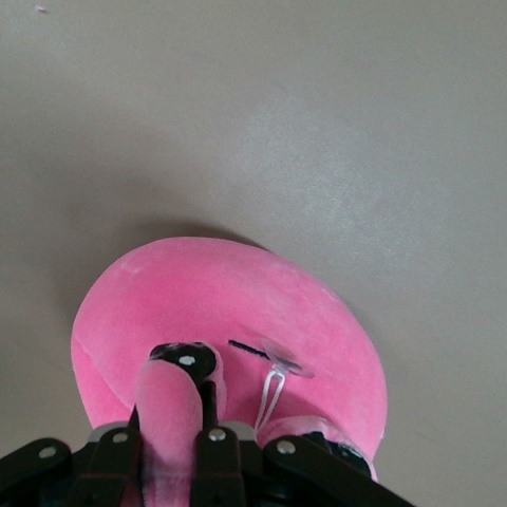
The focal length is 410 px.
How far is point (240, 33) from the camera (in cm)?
25.4
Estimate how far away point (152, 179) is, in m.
0.275
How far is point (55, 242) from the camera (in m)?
0.287
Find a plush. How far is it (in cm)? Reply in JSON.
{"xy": [231, 296], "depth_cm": 19.5}
